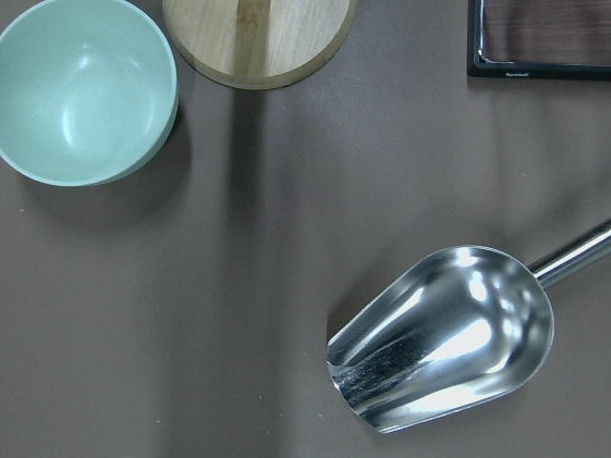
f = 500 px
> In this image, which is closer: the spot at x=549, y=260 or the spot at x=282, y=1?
The spot at x=549, y=260.
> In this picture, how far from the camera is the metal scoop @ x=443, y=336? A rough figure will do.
Roughly 34cm.
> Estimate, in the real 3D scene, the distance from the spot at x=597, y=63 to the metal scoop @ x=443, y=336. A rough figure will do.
Roughly 23cm.
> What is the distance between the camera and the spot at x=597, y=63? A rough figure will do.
Roughly 37cm.
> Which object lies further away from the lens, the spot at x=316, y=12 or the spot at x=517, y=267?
The spot at x=316, y=12.
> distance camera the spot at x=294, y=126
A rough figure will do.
Roughly 38cm.
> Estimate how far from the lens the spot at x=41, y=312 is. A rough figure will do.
Roughly 37cm.
